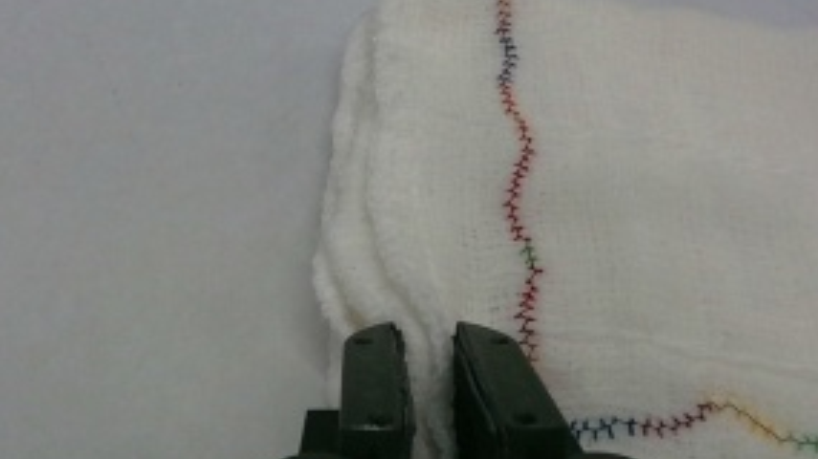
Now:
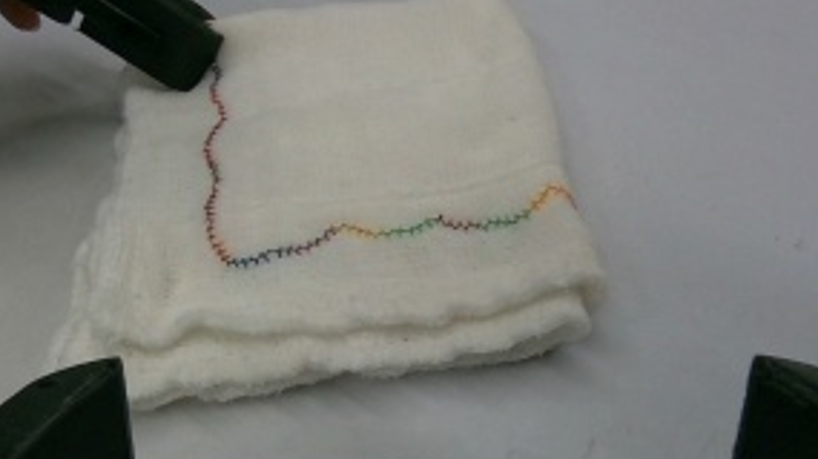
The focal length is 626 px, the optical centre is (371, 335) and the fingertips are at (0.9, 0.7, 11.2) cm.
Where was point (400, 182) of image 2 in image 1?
[811, 352]
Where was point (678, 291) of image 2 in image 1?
out of view
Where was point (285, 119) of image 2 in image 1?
[627, 186]
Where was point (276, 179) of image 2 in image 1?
[625, 294]
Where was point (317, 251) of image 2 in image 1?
[688, 437]
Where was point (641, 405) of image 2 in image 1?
out of view
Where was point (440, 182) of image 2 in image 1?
out of view
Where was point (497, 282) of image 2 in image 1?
out of view
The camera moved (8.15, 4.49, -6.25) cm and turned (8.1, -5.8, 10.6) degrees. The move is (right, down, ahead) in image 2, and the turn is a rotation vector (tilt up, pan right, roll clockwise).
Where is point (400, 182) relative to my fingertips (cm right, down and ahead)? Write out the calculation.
In image 1: (811, 352)
Lens distortion: small
Corrected for the turn = (811, 352) rotated by (-8.1, 5.8, -10.6) degrees = (919, 351)
Parallax in x = 919 - 400 = 519 px
Pixels from centre = 919 - 371 = 548 px
Depth = (focal length * move right - pixels from centre * move ahead) / parallax = (626 * 8.15 - 548 * (-6.25)) / 519 = (5101.9 - (-3425)) / 519 = 8526.9 / 519 = 16.4 cm
Right of the camera = (x - centre x) * depth / focal length = (400 - 371) * 16.4 / 626 = 0.8 cm
Down from the camera = (y - centre y) * depth / focal length = (182 - 335) * 16.4 / 626 = -4.0 cm
Offset = (right, down, depth) - fingertips = (0.8, -4.0, 16.4) - (0.9, 0.7, 11.2) = (-0.1, -4.7, 5.2) cm
Between the fingers? no
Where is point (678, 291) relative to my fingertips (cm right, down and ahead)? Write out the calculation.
In image 1: out of view, so can't triangulate
Estimated depth ~ 15.5 cm
Right of the camera = (x - centre x) * depth / focal length = (678 - 371) * 15.5 / 626 = 7.6 cm
Down from the camera = (y - centre y) * depth / focal length = (291 - 335) * 15.5 / 626 = -1.1 cm
Offset = (right, down, depth) - fingertips = (7.6, -1.1, 15.5) - (0.9, 0.7, 11.2) = (6.7, -1.8, 4.3) cm
Between the fingers? no
